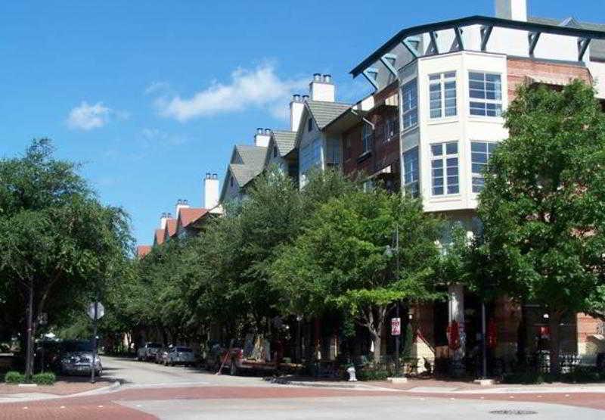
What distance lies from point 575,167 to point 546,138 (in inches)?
56.8

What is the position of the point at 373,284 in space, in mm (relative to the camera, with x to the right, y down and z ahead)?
(2829, 2934, 31609)

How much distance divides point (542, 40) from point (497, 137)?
23.2ft

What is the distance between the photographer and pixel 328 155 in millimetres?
47656

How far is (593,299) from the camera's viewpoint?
27.8 meters

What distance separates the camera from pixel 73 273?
2953 cm

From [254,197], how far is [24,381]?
1418cm

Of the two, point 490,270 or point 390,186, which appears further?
point 390,186

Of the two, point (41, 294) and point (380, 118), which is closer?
point (41, 294)

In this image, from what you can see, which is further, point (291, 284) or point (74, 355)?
point (74, 355)

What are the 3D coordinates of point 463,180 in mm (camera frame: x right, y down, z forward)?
(7157, -1314, 35562)

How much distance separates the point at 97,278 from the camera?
30.8m

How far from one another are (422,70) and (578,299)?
14500 mm

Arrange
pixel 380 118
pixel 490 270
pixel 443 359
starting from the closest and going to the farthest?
pixel 490 270 → pixel 443 359 → pixel 380 118

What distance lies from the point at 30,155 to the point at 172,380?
11.6 meters

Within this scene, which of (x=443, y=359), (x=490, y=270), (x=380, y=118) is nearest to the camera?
(x=490, y=270)

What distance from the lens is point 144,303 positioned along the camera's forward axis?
61281mm

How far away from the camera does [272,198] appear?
123ft

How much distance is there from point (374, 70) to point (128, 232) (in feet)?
63.3

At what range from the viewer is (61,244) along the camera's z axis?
28.2 meters

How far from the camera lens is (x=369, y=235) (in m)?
31.3

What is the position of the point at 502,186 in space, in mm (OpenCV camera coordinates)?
(7272, -852, 29031)

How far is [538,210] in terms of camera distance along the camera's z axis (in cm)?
2825
